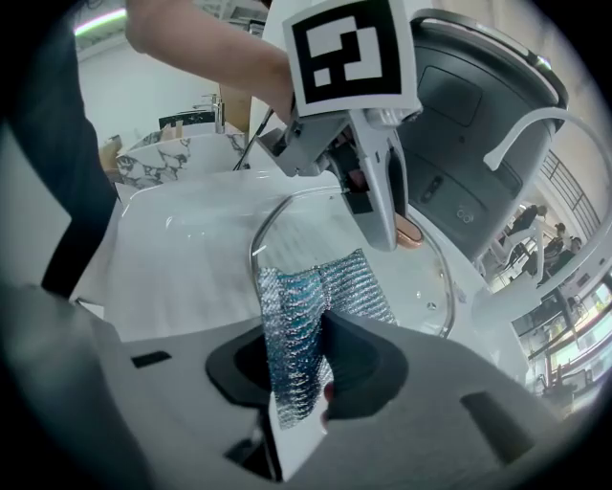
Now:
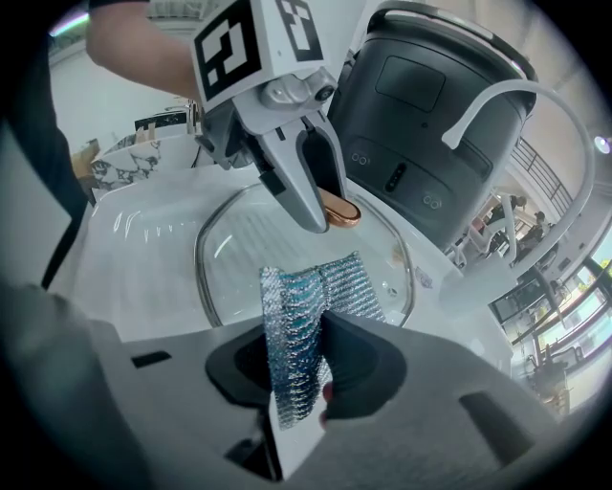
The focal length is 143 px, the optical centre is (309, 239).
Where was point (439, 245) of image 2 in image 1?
[471, 260]
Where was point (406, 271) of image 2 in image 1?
[447, 287]
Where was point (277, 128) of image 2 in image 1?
[376, 151]
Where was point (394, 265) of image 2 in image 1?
[435, 280]
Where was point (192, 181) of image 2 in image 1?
[238, 185]
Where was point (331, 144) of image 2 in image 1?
[401, 164]
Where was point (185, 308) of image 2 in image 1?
hidden
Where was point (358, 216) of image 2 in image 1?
[421, 238]
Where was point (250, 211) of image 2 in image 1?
[295, 218]
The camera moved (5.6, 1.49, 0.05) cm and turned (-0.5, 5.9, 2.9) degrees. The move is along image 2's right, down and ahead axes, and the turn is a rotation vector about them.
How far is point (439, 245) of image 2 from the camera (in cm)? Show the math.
Match in image 1: (471, 260)
Lens distortion: too large to triangulate
Estimated depth ≈ 36.5 cm
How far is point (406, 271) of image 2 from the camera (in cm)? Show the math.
Match in image 1: (447, 287)
Lens distortion: too large to triangulate
Estimated depth ≈ 19.2 cm
